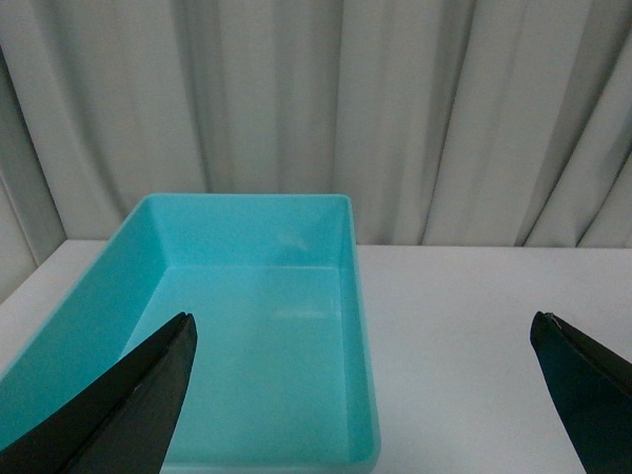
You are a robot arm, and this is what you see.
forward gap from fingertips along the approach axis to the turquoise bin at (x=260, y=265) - 0.360 m
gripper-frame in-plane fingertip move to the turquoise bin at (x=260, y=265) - Left: 0.083 m; down: 0.239 m
